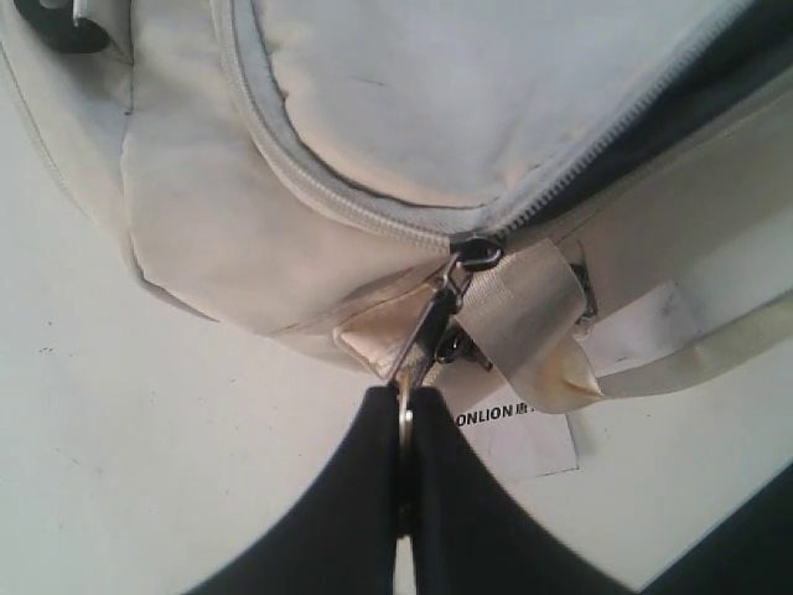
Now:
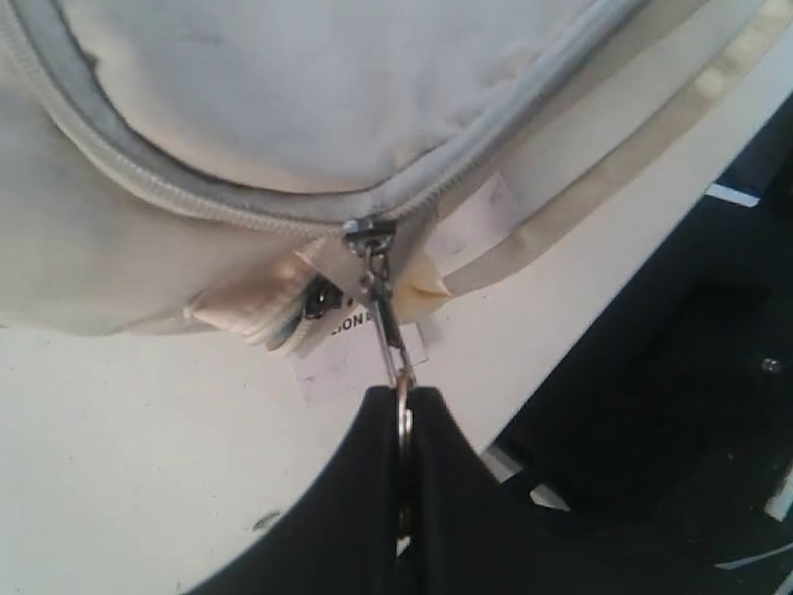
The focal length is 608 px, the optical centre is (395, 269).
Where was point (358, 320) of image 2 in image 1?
[508, 411]
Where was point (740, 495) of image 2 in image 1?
out of view
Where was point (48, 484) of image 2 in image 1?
[203, 509]
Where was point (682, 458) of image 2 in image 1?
out of view
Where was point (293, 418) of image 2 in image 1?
hidden
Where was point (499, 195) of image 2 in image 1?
[673, 306]
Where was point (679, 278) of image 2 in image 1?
out of view
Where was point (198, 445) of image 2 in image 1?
hidden
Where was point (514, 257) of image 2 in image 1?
[686, 374]
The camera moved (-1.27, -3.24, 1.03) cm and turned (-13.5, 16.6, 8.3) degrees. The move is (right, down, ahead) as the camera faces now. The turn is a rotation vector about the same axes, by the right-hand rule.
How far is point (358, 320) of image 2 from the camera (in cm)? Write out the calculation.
Match in image 1: (508, 411)
Lens distortion: small
Without the rotation = (508, 411) rotated by (13.5, -16.6, -8.3) degrees = (338, 259)
Shift in y = 259 - 320 = -61 px
Pixels from centre = 259 - 269 = -10 px
Depth = (focal length * move down - pixels from centre * move ahead) / shift = (608 * (-3.24) - (-10) * 1.03) / (-61) = (-1969.92 - (-10.3)) / (-61) = -1959.62 / (-61) = 32.1 cm
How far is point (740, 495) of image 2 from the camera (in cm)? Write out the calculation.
Match in image 1: out of view, so can't triangulate
Depth by eye: about 35.4 cm
